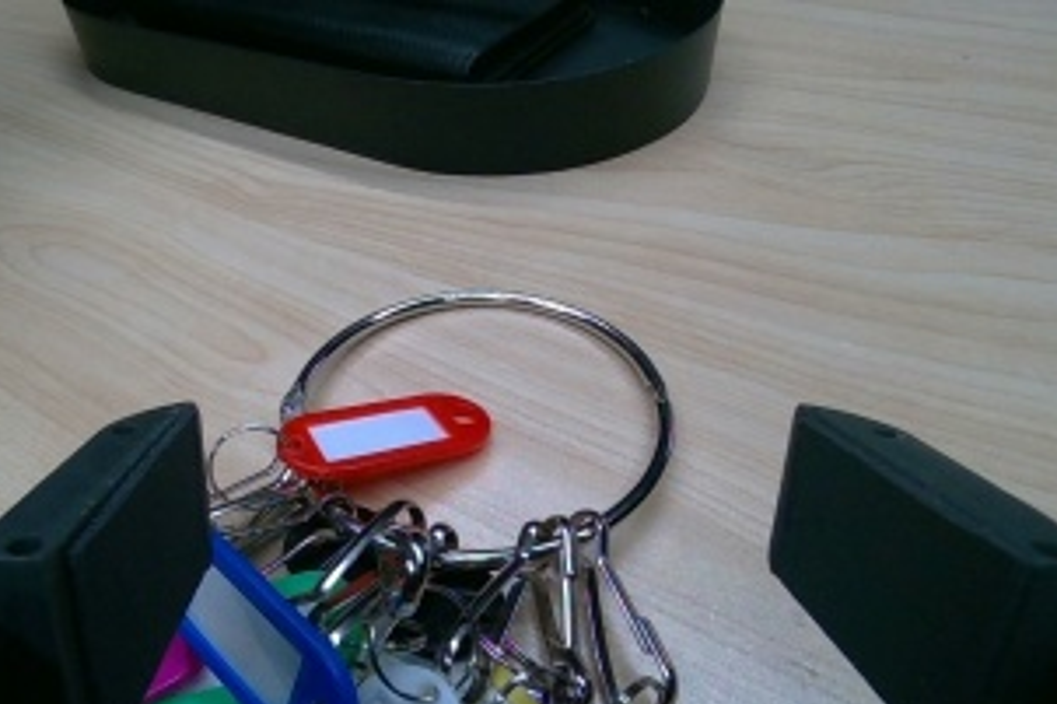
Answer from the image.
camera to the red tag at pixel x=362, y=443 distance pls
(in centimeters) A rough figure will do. About 16cm.
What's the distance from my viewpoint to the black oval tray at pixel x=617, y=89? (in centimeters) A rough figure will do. About 23cm.
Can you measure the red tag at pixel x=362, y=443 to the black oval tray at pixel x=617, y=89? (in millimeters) About 146mm.
